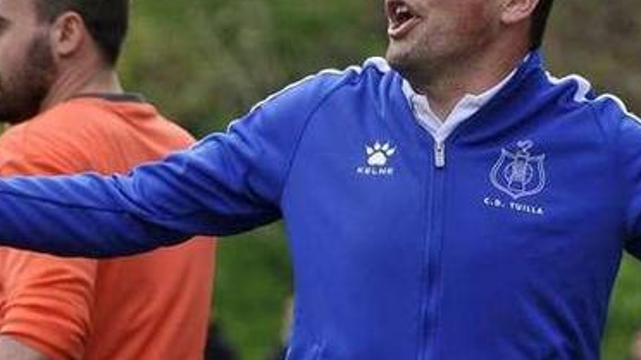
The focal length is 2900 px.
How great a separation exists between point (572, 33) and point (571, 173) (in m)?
26.7

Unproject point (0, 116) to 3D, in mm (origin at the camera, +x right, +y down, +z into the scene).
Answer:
(-735, -147, 6686)

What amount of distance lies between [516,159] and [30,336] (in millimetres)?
1261

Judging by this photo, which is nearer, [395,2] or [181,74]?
[395,2]

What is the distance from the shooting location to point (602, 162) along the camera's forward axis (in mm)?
5386

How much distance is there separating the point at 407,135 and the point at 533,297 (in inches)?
15.4

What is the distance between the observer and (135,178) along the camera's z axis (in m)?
5.62

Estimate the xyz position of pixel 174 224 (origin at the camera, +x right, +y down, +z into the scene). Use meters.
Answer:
(-0.28, 0.09, 5.60)

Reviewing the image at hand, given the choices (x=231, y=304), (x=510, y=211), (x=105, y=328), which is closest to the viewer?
(x=510, y=211)

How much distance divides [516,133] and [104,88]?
5.06 feet

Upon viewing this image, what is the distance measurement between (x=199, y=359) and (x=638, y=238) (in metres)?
1.50

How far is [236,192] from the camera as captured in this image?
221 inches

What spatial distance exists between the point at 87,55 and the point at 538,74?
1473 millimetres

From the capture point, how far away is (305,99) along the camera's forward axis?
18.3 feet

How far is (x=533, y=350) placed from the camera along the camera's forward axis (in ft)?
17.2

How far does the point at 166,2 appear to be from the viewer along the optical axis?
27649mm

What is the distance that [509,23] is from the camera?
5.59 m

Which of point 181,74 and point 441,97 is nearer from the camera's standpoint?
point 441,97

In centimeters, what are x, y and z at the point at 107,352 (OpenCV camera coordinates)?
(-46, 38, 636)

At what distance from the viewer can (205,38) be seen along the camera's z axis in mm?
27268

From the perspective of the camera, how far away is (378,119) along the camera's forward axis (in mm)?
5436

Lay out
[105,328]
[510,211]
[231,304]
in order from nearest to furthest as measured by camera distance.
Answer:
[510,211], [105,328], [231,304]
